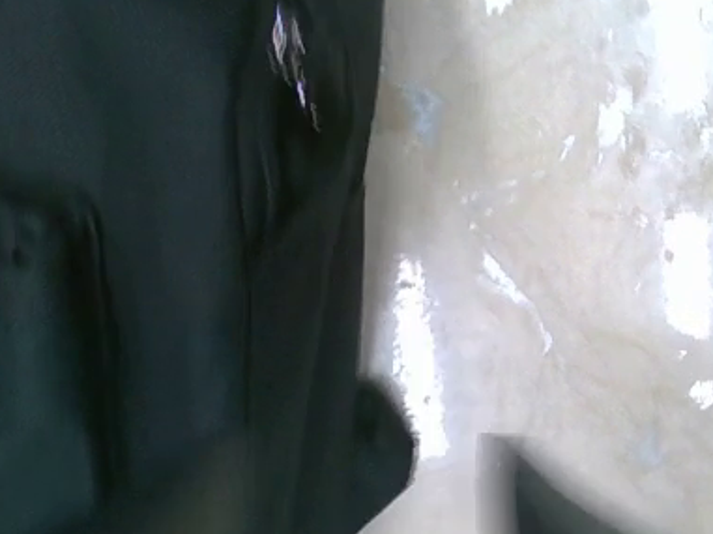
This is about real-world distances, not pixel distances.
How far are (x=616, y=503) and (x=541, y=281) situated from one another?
102mm

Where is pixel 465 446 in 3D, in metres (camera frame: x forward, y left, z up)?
(0.304, -0.046, -0.077)

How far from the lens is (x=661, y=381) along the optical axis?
0.28 m

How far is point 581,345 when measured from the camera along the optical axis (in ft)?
0.93

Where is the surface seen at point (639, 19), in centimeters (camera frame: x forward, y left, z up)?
(25.3, -9.8, 8.6)

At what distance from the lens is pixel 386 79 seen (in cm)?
27.6

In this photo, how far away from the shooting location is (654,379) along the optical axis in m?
0.28

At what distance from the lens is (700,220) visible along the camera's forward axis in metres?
0.26

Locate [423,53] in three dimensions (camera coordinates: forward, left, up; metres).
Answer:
(0.271, -0.025, 0.077)

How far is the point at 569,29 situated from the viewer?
0.849 feet

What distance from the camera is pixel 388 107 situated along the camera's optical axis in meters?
0.28

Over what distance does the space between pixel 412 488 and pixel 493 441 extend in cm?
4.3

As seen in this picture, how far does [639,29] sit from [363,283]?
13.8 cm

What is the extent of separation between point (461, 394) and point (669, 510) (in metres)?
0.10

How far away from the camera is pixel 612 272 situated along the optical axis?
275 millimetres

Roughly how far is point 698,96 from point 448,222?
3.93 inches

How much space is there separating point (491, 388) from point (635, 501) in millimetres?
79

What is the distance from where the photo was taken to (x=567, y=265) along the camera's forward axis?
0.28m
